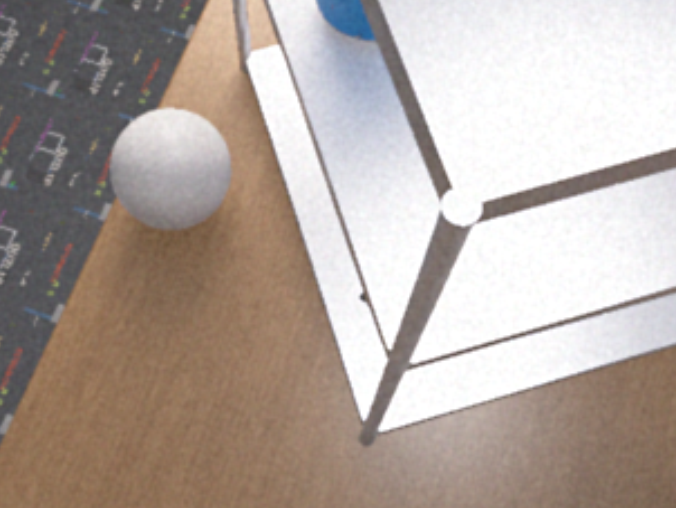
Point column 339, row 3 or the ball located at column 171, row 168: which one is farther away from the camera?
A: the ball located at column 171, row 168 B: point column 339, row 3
A
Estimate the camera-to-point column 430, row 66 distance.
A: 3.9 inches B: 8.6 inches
B
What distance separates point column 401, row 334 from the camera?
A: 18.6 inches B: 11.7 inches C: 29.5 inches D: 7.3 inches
B
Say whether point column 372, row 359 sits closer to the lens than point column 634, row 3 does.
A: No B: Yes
A
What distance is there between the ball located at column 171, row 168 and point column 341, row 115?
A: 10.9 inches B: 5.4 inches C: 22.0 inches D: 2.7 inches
B
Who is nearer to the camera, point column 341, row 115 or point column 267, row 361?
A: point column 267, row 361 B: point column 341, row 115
B
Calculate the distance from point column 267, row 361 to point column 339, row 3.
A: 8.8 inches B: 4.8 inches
A
